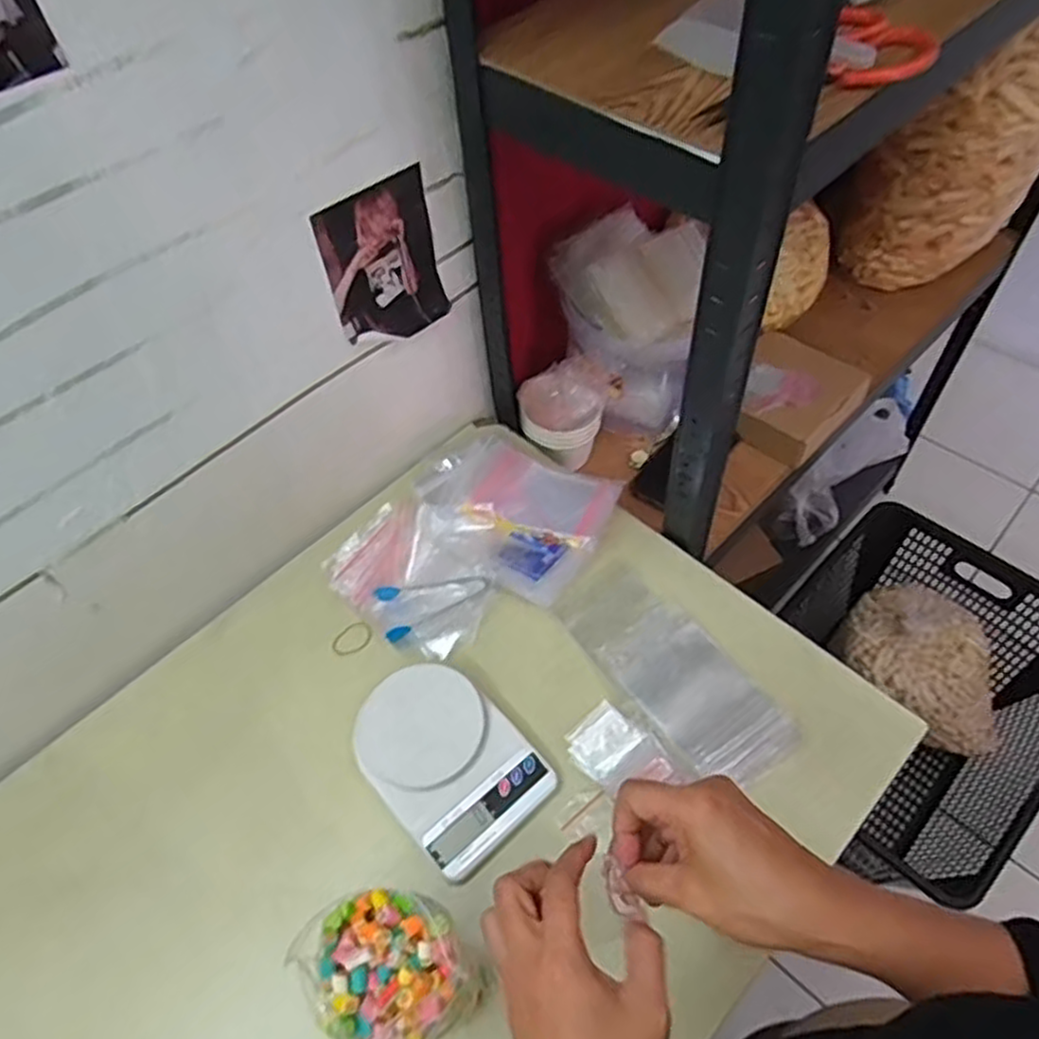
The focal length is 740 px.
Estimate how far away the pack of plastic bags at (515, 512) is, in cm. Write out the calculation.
Edge pixels: (426, 469), (593, 552)
Actual span ≈ 20.6 cm
Span in the image = sqrt((593 - 426)^2 + (552 - 469)^2) = 186 px
Distance from the camera = focal length * actual span / span in the image = 740 * 20.6 / 186 = 82.0 cm
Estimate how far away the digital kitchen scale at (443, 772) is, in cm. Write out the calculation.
Edge pixels: (377, 684), (511, 834)
Actual span ≈ 18.3 cm
Span in the image = sqrt((511 - 377)^2 + (834 - 684)^2) = 201 px
Distance from the camera = focal length * actual span / span in the image = 740 * 18.3 / 201 = 67.4 cm
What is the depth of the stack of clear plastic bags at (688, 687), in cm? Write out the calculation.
Edge pixels: (567, 591), (752, 781)
Actual span ≈ 25.7 cm
Span in the image = sqrt((752 - 567)^2 + (781 - 591)^2) = 265 px
Distance from the camera = focal length * actual span / span in the image = 740 * 25.7 / 265 = 71.8 cm
